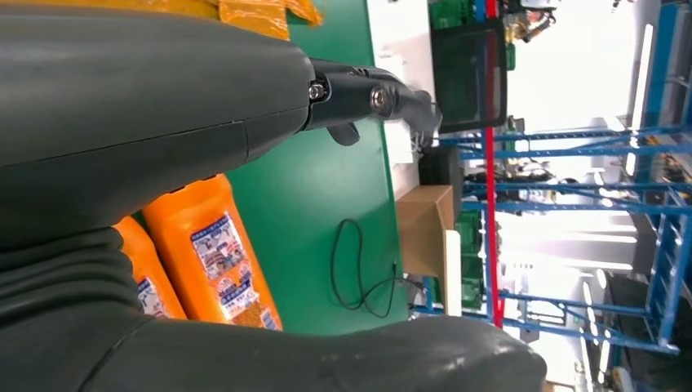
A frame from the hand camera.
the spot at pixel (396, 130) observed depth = 0.896 metres
